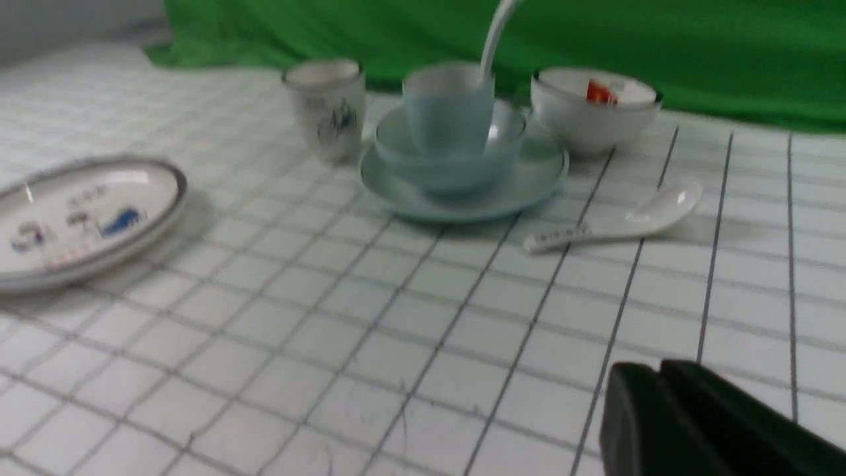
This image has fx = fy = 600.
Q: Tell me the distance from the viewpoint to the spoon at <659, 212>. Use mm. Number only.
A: 446
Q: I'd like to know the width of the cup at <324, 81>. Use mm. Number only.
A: 66
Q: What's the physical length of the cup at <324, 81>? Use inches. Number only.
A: 3.9
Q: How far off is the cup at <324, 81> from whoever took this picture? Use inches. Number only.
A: 23.0
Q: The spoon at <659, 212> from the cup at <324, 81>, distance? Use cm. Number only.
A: 33.4
